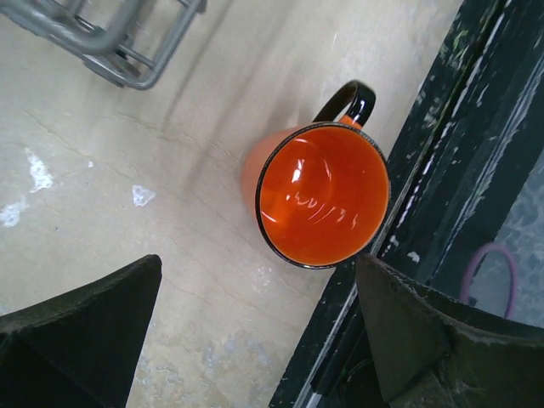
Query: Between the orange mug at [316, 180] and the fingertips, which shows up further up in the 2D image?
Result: the orange mug at [316, 180]
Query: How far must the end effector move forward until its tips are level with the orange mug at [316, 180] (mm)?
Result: 122 millimetres
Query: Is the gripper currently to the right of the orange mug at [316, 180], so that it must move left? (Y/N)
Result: N
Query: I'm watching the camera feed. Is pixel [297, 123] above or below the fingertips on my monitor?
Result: above
